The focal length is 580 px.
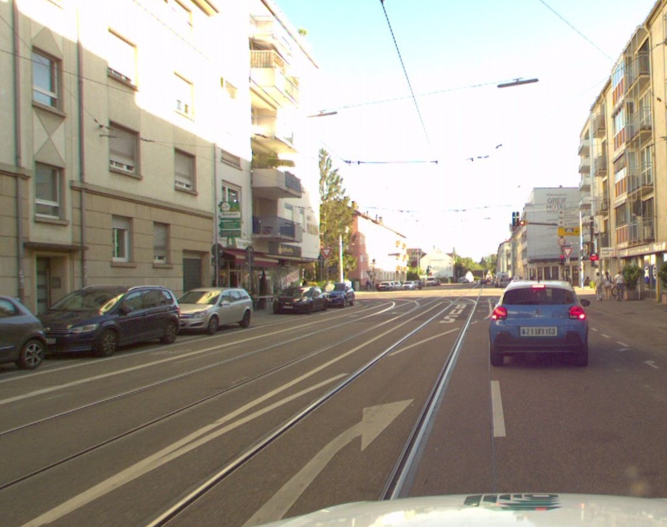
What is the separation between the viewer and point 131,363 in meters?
13.3

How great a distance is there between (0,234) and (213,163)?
42.4ft

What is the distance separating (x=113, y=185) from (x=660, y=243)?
22.0m

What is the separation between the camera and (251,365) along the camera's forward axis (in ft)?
38.1

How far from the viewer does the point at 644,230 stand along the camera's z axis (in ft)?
84.7

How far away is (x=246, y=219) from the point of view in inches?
1338

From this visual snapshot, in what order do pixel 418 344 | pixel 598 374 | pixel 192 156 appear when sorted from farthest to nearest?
1. pixel 192 156
2. pixel 418 344
3. pixel 598 374

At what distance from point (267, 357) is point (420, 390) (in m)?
5.40

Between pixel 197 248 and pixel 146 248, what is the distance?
156 inches

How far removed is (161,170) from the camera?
26269mm

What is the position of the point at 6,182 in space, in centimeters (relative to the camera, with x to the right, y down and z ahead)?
(-831, -213, 1890)

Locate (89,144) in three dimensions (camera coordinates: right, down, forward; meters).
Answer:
(-7.48, -3.81, 22.18)

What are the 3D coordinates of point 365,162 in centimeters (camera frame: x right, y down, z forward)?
(127, -345, 2057)

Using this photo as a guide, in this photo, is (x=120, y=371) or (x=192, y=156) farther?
(x=192, y=156)

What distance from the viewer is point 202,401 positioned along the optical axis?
26.8 feet

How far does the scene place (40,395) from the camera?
967 cm

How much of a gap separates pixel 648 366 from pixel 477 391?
11.0 ft

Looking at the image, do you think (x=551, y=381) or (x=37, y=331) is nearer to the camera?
(x=551, y=381)

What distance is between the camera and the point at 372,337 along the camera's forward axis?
51.1 ft

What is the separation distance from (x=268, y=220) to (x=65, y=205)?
1814cm

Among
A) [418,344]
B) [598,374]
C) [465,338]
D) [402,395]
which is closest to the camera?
[402,395]

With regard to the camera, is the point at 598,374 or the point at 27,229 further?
the point at 27,229

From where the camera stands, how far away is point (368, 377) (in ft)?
29.7
